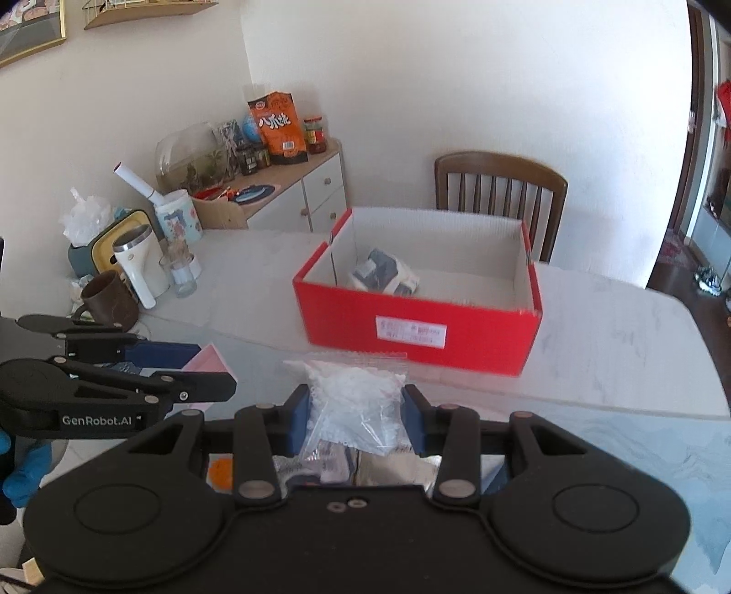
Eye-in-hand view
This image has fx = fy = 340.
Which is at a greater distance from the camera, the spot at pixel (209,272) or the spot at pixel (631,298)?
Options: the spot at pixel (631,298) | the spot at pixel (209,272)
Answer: the spot at pixel (209,272)
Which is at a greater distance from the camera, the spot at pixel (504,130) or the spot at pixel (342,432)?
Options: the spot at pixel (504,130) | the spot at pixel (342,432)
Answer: the spot at pixel (504,130)
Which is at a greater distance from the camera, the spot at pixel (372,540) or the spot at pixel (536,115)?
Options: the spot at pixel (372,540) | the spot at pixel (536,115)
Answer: the spot at pixel (536,115)
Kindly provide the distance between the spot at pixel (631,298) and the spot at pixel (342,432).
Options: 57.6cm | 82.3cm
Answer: 57.6cm
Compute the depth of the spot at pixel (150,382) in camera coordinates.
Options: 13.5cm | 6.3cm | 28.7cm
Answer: 13.5cm
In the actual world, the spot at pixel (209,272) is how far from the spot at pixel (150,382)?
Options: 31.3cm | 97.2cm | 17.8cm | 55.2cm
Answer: 55.2cm
